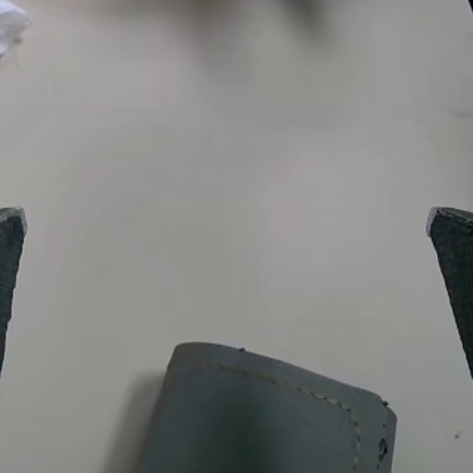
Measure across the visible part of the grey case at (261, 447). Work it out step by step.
True size: about 5.5 cm
Endpoints: (149, 434), (391, 462)
Apparent size = sqrt((391 - 149)^2 + (462 - 434)^2) = 244 px
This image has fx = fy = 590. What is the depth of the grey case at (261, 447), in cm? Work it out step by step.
Distance = focal length * true size / apparent size = 590 * 5.5 / 244 = 13.3 cm
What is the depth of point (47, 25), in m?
0.258
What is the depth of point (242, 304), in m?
0.183
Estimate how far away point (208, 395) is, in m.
0.140
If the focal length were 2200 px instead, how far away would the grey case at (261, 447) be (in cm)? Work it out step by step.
Distance = focal length * true size / apparent size = 2200 * 5.5 / 244 = 49.6 cm
